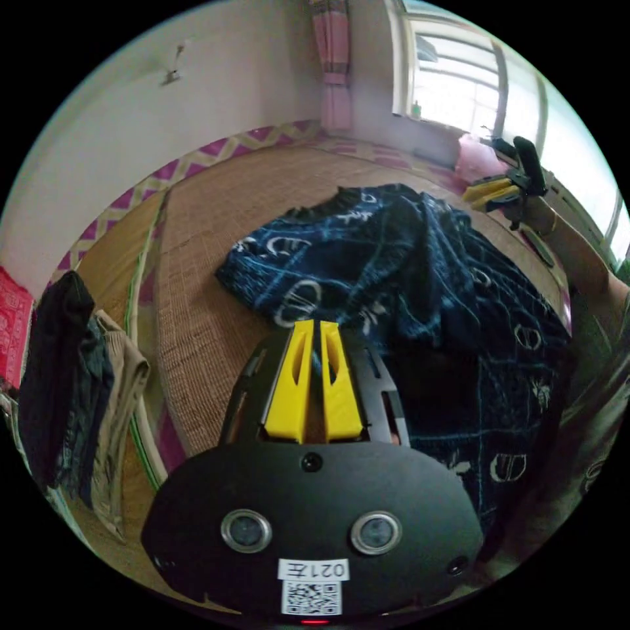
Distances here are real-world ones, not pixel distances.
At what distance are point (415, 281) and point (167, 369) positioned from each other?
472 millimetres

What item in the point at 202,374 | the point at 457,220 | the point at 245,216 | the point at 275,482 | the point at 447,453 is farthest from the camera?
the point at 245,216

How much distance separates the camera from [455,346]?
23.0 cm

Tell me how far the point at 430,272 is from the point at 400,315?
0.102 metres

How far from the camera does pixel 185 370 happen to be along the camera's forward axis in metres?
0.267

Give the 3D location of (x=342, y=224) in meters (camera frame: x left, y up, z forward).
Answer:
(-0.061, 0.236, 0.410)

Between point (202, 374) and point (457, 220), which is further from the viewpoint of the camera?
point (457, 220)

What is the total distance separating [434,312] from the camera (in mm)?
249

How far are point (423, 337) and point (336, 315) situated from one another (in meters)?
0.134

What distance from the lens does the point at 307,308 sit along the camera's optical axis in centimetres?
28.6

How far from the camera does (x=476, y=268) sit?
13.13 inches

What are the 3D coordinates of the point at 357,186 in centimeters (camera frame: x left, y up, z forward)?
(-15.2, 51.1, 58.0)

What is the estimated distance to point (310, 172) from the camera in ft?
2.288

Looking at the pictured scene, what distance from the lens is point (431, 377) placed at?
0.231 meters

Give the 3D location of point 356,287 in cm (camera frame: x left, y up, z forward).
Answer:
(-6.6, 5.7, 29.9)

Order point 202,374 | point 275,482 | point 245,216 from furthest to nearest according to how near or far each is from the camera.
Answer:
1. point 245,216
2. point 202,374
3. point 275,482

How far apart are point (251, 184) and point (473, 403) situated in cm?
104.7

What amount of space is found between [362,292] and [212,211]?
26.37 inches

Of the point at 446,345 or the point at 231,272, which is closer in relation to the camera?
the point at 446,345

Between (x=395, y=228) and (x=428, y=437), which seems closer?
(x=428, y=437)

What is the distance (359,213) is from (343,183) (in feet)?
1.015

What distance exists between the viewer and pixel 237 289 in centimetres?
32.5

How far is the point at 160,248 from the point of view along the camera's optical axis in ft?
1.598
